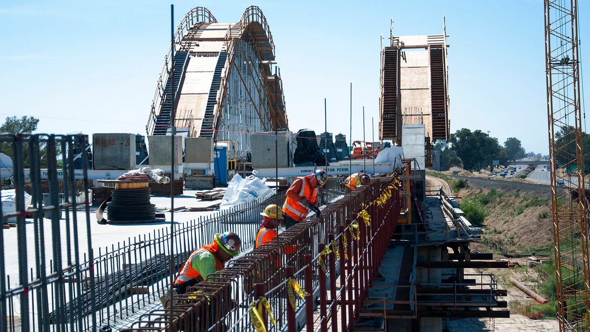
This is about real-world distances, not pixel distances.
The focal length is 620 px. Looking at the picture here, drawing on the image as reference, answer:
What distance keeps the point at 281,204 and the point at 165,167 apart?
31.4 ft

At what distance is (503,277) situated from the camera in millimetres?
37719

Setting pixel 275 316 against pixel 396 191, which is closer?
pixel 275 316

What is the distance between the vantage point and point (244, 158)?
138 feet

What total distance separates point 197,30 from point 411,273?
35.7 meters

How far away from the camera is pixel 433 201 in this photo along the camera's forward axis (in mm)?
37156

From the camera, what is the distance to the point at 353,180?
17.1 m

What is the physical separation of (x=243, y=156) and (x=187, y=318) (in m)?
39.7

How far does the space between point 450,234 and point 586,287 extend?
11.3 meters

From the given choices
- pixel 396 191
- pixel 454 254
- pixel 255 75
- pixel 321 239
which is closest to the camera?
pixel 321 239

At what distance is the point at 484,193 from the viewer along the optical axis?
68.7 m

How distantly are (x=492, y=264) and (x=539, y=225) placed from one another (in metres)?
27.0

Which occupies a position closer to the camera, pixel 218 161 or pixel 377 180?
pixel 377 180

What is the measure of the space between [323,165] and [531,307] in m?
14.1

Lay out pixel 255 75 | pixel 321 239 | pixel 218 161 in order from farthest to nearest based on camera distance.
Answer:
pixel 255 75 → pixel 218 161 → pixel 321 239

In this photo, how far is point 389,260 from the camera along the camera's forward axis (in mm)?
19688

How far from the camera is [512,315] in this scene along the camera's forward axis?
1204 inches

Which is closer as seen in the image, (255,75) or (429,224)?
(429,224)

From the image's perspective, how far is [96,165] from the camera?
25.8m

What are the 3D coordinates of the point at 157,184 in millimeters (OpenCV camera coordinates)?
(-6233, 825, 28031)

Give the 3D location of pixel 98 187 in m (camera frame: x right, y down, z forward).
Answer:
(-7.53, 0.83, 23.64)

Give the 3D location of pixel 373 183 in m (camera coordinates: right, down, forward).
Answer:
(2.06, 0.45, 16.12)

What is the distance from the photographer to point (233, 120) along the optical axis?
49.1 m
